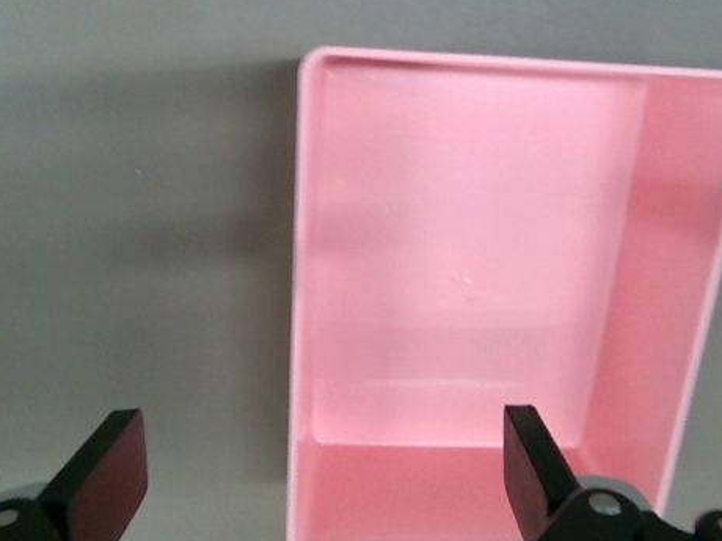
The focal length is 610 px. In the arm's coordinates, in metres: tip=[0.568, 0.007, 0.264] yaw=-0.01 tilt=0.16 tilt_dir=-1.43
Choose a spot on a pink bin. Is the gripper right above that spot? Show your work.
Pink bin: at (512, 223)
Going straight down, the gripper lands at: (335, 179)
Gap right in the image ~ 0.125 m
Gap up in the image ~ -0.035 m
Image right, in the arm's axes = (cos(yaw), sin(yaw)) = (cos(-0.01), sin(-0.01)) = (1.000, -0.010)
Image up, in the arm's axes = (-sin(yaw), cos(yaw)) = (0.010, 1.000)
Move = gap right * image right + gap up * image up = 0.125 * (1.000, -0.010) + (-0.035) * (0.010, 1.000) = (0.125, -0.036) m
Target = tip + move = (0.568, 0.007) + (0.125, -0.036) = (0.693, -0.029) m
Distance to move = sqrt(0.125**2 + (-0.036)**2) = 0.130 m
Lined up (within 0.02 m)? 0.130 >= 0.02, so no
